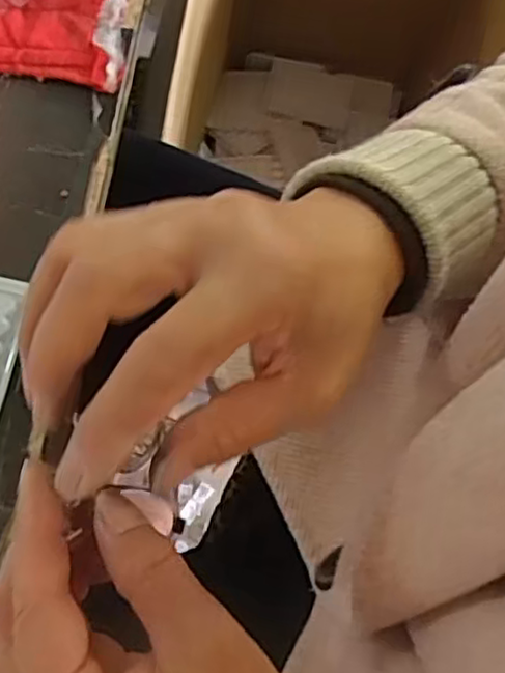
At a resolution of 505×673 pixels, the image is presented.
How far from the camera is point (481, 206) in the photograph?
294 mm

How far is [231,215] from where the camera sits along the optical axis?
21.5 cm

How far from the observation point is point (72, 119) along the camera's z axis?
0.39 meters

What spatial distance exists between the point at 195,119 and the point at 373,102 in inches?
12.22

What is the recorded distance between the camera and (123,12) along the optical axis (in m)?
0.41

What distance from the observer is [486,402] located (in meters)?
0.24

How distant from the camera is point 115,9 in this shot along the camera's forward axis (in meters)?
0.41

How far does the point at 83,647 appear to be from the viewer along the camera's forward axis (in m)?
0.21

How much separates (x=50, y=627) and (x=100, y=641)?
0.189ft

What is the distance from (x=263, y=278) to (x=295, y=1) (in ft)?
3.06

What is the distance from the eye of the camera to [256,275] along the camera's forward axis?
204mm

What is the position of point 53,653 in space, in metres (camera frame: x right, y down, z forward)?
(-0.057, 0.089, 0.204)

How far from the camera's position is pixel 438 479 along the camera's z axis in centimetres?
24.1

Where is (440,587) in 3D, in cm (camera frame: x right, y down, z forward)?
(6.2, 8.4, 25.7)

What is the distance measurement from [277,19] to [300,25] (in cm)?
3.5

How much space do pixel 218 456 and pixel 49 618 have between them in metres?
0.07

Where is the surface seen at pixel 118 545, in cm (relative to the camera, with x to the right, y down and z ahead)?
(-4.3, 6.5, 22.7)
